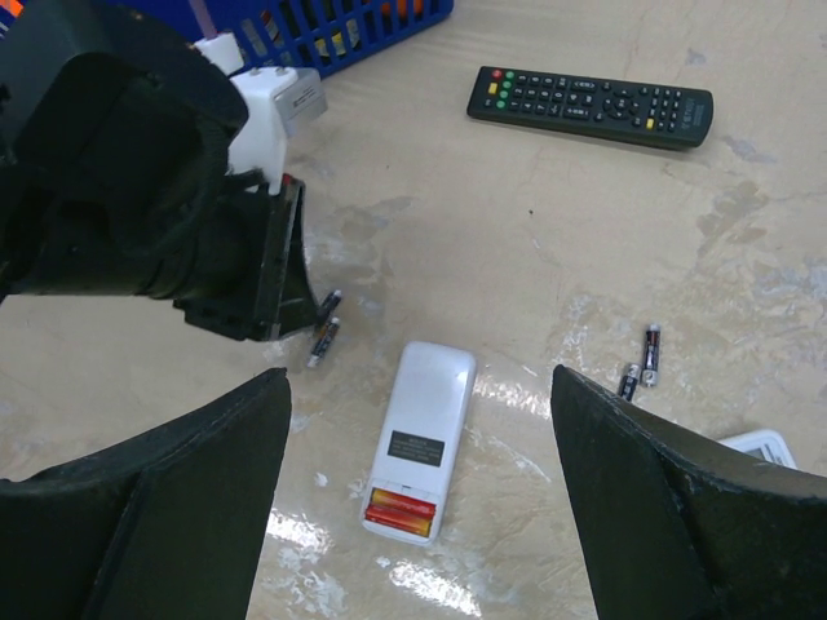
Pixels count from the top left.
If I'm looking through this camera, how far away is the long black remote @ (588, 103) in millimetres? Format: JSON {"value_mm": 396}
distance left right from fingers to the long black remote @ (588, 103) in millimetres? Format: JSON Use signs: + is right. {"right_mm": 130}
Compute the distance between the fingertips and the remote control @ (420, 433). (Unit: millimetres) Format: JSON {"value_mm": 205}
